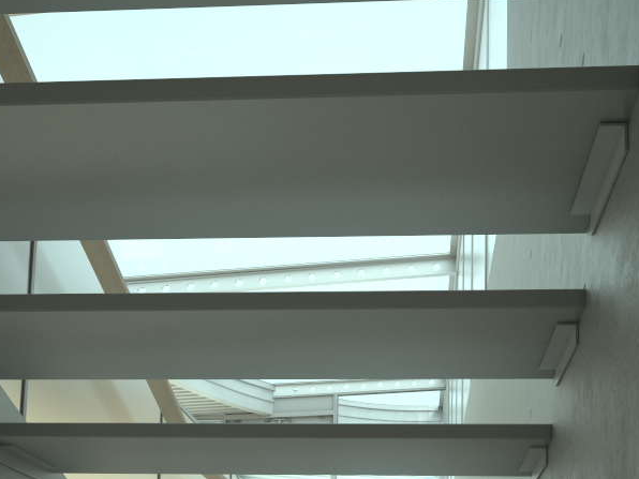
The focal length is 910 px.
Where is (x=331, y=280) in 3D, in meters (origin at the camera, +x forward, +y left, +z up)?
(11.49, -0.15, -0.48)

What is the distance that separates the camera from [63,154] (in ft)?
5.89

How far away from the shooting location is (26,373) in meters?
2.45

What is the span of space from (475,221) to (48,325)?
0.96 m

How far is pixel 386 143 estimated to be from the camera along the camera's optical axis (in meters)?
1.72

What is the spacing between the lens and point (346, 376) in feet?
7.84

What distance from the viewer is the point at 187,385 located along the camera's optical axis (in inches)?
559

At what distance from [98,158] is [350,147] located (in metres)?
0.46

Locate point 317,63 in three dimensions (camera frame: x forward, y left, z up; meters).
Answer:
(8.01, 0.00, 1.29)

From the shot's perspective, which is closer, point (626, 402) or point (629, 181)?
point (626, 402)

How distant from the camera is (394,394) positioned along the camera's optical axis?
16051 mm

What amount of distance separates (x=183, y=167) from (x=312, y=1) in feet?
1.20

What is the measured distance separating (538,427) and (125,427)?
1.08m

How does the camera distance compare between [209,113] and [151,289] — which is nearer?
[209,113]

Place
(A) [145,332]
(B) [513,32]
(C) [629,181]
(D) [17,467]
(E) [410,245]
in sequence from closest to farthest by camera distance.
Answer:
(C) [629,181]
(A) [145,332]
(D) [17,467]
(B) [513,32]
(E) [410,245]

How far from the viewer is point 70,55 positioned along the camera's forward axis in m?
7.79

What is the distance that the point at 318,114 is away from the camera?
1649 millimetres

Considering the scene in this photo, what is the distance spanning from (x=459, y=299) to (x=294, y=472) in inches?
41.4

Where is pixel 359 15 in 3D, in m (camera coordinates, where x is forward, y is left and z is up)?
(7.53, -0.30, 1.52)

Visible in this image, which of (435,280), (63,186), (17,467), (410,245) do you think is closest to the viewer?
(63,186)

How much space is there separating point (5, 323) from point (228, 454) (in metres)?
0.74

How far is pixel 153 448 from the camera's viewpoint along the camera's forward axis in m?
2.52

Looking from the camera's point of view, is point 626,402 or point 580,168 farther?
point 580,168
